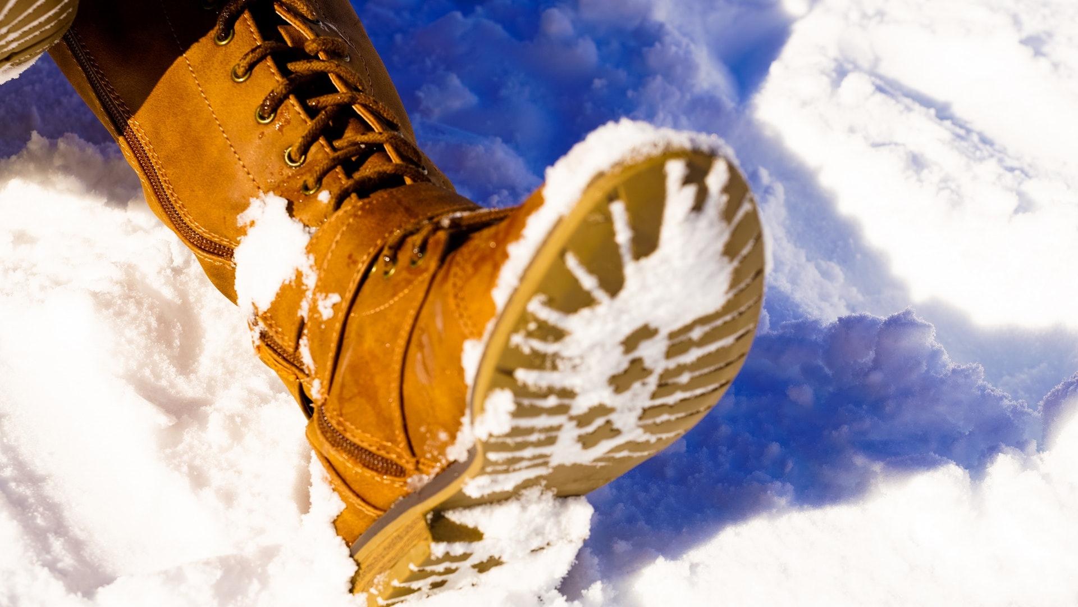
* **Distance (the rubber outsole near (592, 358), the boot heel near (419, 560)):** 134 millimeters.
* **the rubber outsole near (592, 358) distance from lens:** 468 millimeters.
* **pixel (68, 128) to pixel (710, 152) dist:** 511 millimeters.
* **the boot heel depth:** 528 millimeters.
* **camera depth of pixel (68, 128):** 778 millimeters.
